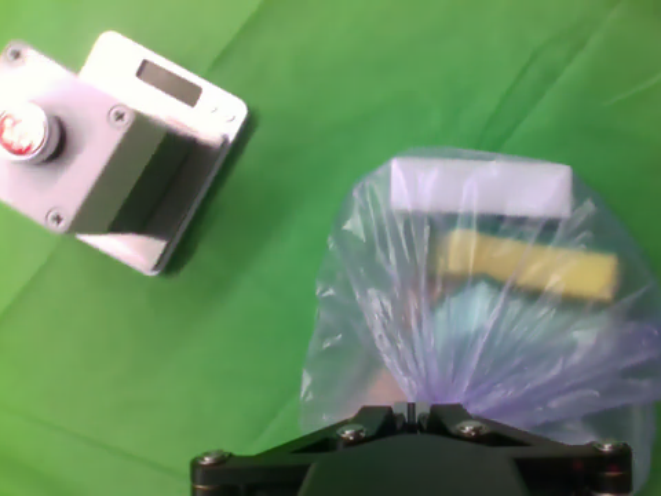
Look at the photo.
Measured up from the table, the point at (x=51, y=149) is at 4.2 inches.
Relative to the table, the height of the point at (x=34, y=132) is 4.4 inches.
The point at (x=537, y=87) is 0.0 inches above the table.
